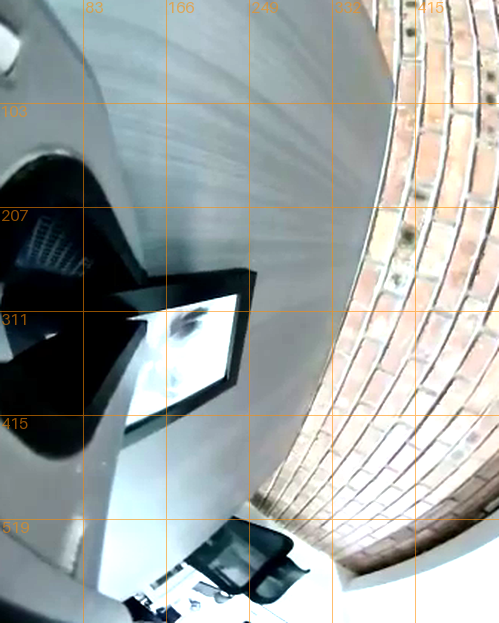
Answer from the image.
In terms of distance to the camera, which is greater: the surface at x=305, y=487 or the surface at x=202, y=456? The surface at x=305, y=487.
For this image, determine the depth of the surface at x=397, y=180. Around 38.7 centimeters.
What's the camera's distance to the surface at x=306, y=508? Around 83.7 centimeters.
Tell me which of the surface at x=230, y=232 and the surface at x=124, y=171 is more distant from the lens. The surface at x=230, y=232.
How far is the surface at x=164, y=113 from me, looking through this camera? Around 8.8 centimeters.
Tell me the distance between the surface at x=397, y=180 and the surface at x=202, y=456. Around 61.2 centimeters.
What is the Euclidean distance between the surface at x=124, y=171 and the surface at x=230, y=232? Around 8.4 centimeters.
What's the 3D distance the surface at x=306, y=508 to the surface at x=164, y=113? Around 129.8 centimeters.
